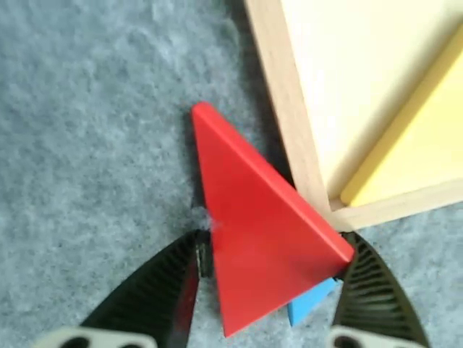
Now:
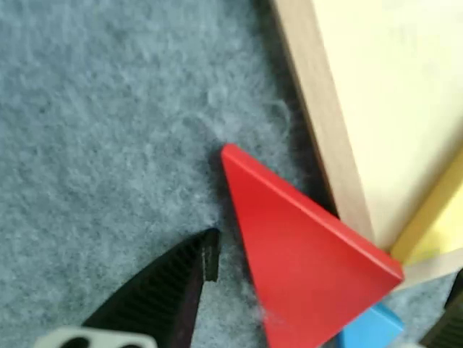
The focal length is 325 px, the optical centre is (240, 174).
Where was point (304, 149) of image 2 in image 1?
[254, 78]
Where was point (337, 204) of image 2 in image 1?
[283, 136]
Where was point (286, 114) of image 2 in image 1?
[234, 35]
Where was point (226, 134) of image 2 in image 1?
[172, 54]
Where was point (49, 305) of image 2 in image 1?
out of view
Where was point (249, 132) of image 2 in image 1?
[196, 54]
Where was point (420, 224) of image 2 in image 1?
[368, 166]
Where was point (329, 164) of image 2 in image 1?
[275, 91]
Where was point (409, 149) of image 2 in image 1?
[361, 86]
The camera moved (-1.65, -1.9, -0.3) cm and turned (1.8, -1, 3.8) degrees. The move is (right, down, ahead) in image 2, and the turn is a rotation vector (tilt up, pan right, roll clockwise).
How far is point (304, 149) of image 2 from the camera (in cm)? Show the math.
Same point in image 1: (254, 78)
Lens distortion: small
Corrected for the turn = (254, 78) rotated by (-1.8, 1, -3.8) degrees = (254, 88)
Shift in y = 88 - 149 = -61 px
Pixels from centre = 88 - 174 = -86 px
Depth = (focal length × move down - pixels from centre × move ahead) / shift = (325 × (-1.9) - (-86) × (-0.3)) / (-61) = (-617.5 - 25.8) / (-61) = -643.3 / (-61) = 10.5 cm
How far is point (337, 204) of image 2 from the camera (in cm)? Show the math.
Same point in image 1: (283, 136)
Lens distortion: small
Corrected for the turn = (283, 136) rotated by (-1.8, 1, -3.8) degrees = (286, 143)
Shift in y = 143 - 204 = -61 px
Pixels from centre = 143 - 174 = -31 px
Depth = (focal length × move down - pixels from centre × move ahead) / shift = (325 × (-1.9) - (-31) × (-0.3)) / (-61) = (-617.5 - 9.3) / (-61) = -626.8 / (-61) = 10.3 cm
